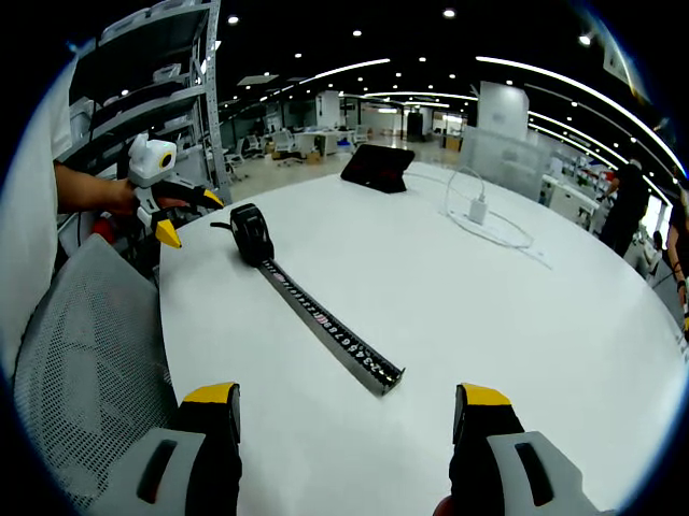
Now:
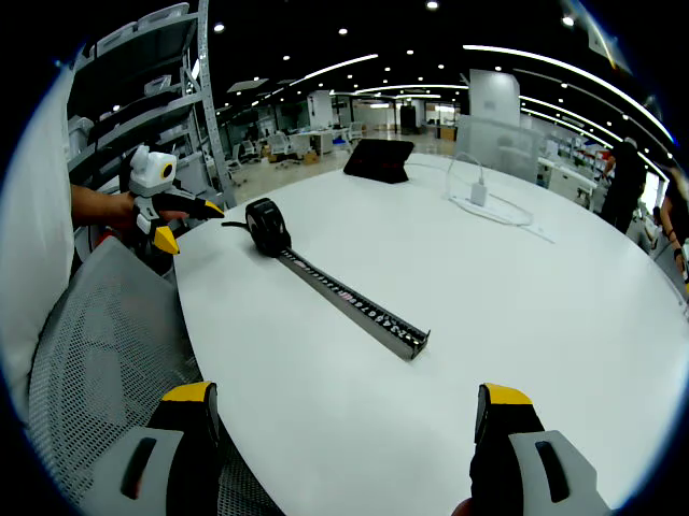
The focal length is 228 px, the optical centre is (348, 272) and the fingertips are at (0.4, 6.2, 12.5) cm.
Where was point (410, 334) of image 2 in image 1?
[383, 369]
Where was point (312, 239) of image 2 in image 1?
[296, 248]
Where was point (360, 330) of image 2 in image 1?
[332, 358]
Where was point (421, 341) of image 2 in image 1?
[394, 377]
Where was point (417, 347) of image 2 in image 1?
[388, 385]
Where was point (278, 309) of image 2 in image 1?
[252, 324]
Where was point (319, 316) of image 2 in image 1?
[293, 336]
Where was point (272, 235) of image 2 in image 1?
[254, 245]
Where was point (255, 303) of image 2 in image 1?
[231, 316]
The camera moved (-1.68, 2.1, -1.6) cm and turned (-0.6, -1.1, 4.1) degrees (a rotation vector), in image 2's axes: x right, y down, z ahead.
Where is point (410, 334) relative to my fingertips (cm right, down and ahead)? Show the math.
In image 1: (383, 369)
Lens distortion: too large to triangulate
Estimated depth ≈ 19.6 cm
Right of the camera ≈ 5.6 cm
Down from the camera ≈ 5.6 cm
Offset = (right, down, depth) - fingertips = (5.6, 5.6, 19.6) - (0.4, 6.2, 12.5) = (5.2, -0.6, 7.1) cm
Between the fingers? no
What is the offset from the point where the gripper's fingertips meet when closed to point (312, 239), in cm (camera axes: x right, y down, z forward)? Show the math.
In image 1: (296, 248)
Lens distortion: too large to triangulate
Estimated depth ≈ 35.2 cm
Right of the camera = (x - centre x) * depth / focal length = (312 - 348) * 35.2 / 228 = -5.6 cm
Down from the camera = (y - centre y) * depth / focal length = (239 - 272) * 35.2 / 228 = -5.1 cm
Offset = (right, down, depth) - fingertips = (-5.6, -5.1, 35.2) - (0.4, 6.2, 12.5) = (-6.0, -11.3, 22.7) cm
Between the fingers? no
